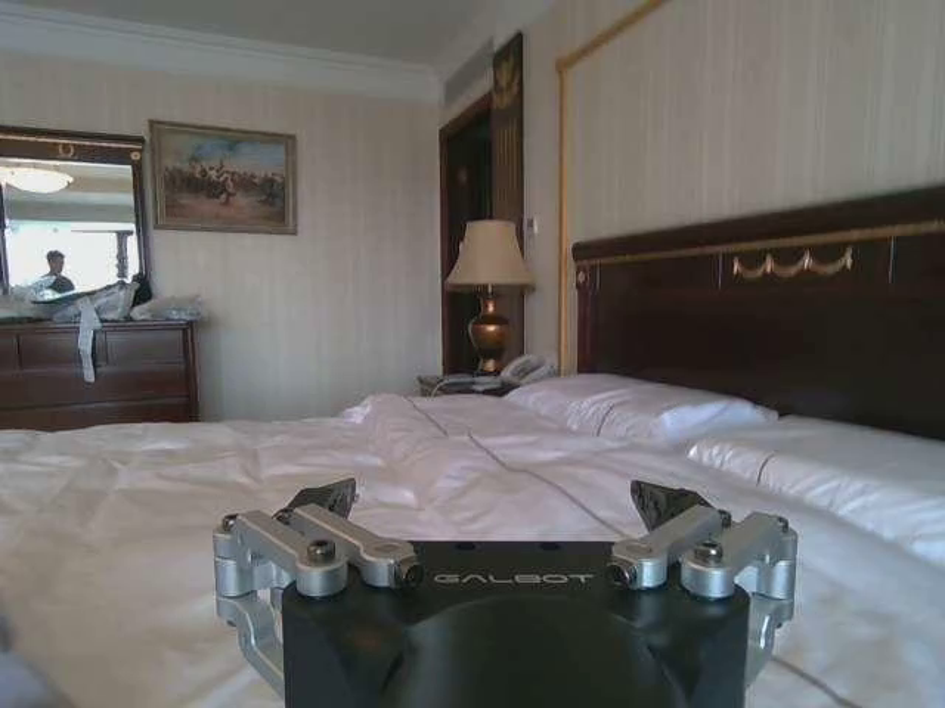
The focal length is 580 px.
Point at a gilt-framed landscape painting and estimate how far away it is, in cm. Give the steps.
Pixel: (222, 177)
Edge pixels: (220, 231), (224, 129)
Size in the image = √((224 - 220)² + (231 - 129)²) = 102 px
Real size ≈ 60.8 cm
Depth = focal length × real size / size in the image = 580 × 60.8 / 102 = 345.7 cm
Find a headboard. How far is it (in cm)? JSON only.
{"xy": [802, 310], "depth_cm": 147.5}
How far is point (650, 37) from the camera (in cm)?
200.4
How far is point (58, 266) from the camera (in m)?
3.158
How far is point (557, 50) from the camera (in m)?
2.561
